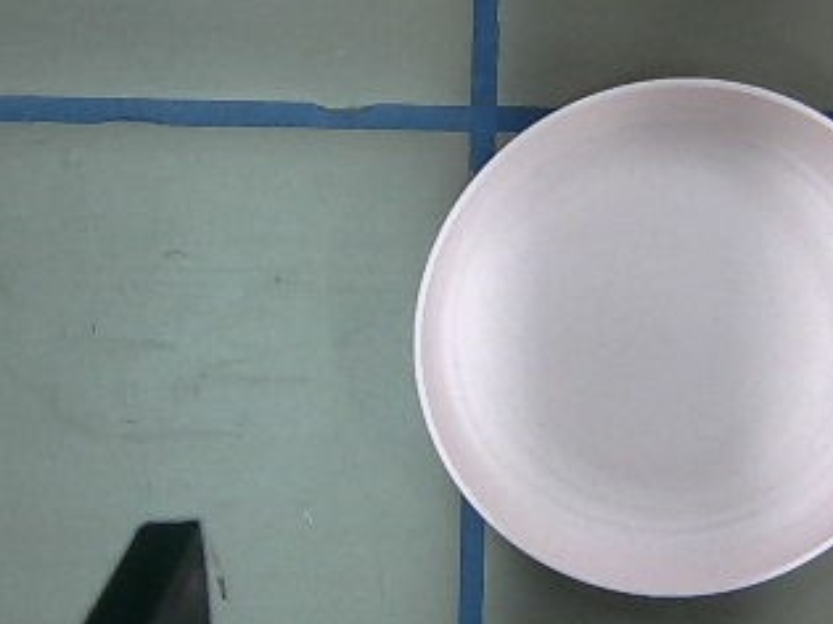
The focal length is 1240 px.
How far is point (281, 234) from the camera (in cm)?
47.9
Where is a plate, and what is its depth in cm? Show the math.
Location: (680, 334)
Edge pixels: (680, 80), (680, 596)
Size in the image = 596 - 80 = 516 px
Real size ≈ 19.7 cm
Distance = focal length × real size / size in the image = 1240 × 19.7 / 516 = 47.3 cm
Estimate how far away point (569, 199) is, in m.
0.47
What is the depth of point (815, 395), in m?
0.48
